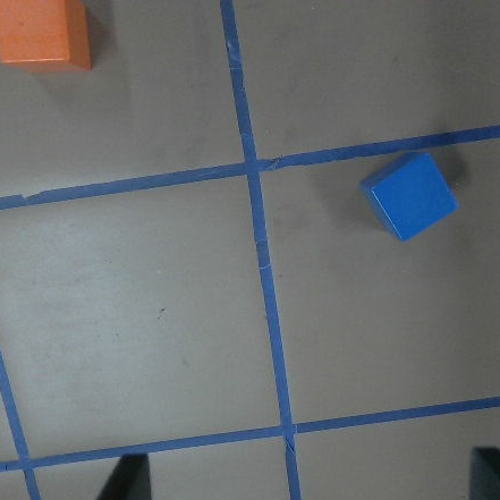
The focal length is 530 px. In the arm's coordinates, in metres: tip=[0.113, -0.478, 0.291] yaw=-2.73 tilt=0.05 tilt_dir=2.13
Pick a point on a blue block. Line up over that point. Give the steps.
Blue block: pixel (409, 195)
Spot straight below the gripper: (279, 283)
Offset right in the image ~ 0.096 m
Offset up in the image ~ 0.074 m
Image right, in the arm's axes = (cos(yaw), sin(yaw)) = (cos(-2.73), sin(-2.73)) = (-0.916, -0.400)
Image up, in the arm's axes = (-sin(yaw), cos(yaw)) = (0.400, -0.916)
Move = offset right * image right + offset up * image up = 0.096 * (-0.916, -0.400) + 0.074 * (0.400, -0.916) = (-0.058, -0.106) m
Goal = tip + move = (0.113, -0.478) + (-0.058, -0.106) = (0.055, -0.584) m
Length of the move = sqrt((-0.058)**2 + (-0.106)**2) = 0.121 m
Lined up before moving (within 0.02 m)? 0.121 >= 0.02, so no
